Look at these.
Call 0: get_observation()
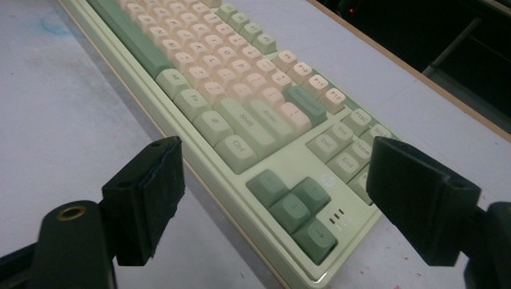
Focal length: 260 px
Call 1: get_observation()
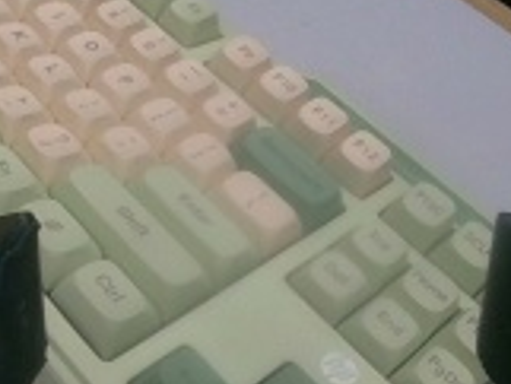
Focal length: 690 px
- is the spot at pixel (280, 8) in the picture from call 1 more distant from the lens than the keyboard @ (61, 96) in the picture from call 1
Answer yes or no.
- yes
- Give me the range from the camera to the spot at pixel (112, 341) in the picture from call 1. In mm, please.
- 158 millimetres
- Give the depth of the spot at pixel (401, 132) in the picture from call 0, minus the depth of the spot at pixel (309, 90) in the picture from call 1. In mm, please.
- 44 millimetres
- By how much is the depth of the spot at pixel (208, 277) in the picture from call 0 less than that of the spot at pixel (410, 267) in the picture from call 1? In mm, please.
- 74 millimetres
